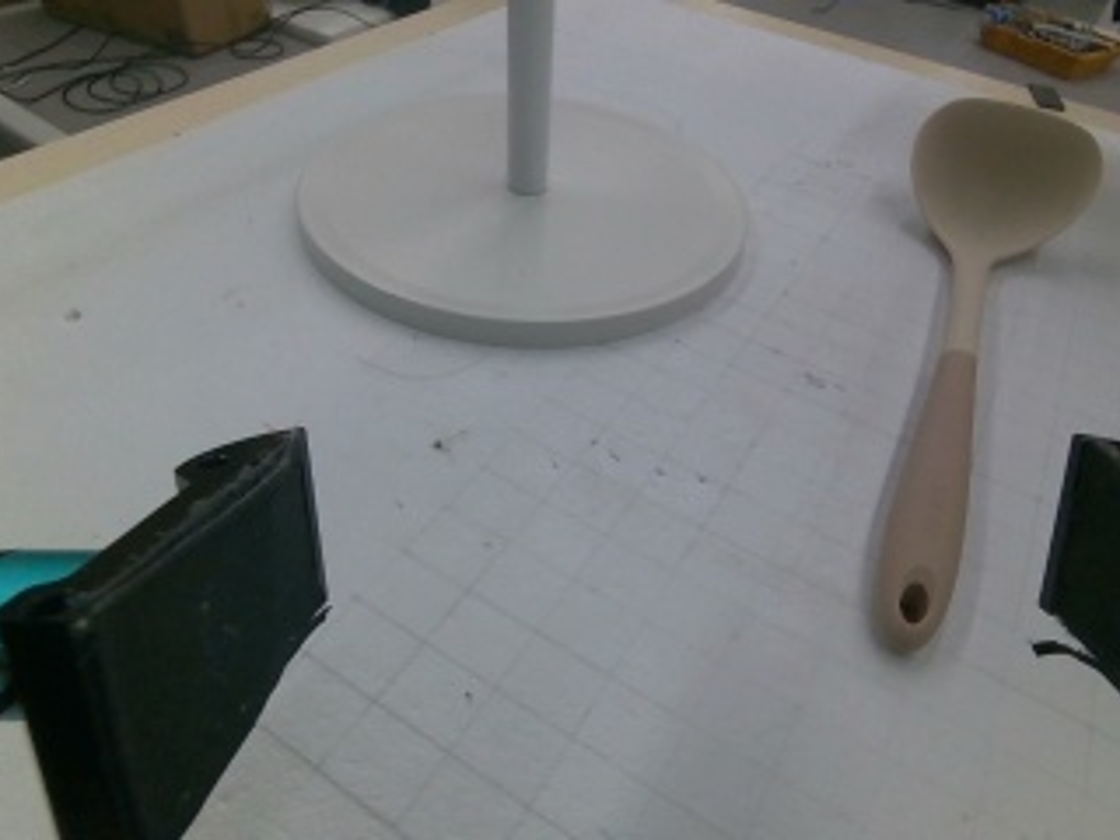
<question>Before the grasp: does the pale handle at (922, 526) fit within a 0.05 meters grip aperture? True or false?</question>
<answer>True</answer>
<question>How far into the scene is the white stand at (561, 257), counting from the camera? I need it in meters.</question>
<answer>0.325 meters</answer>
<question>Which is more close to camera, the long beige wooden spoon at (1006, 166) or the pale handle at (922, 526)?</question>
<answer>The pale handle</answer>
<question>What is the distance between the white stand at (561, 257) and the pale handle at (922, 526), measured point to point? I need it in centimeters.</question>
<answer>18.0 centimeters</answer>
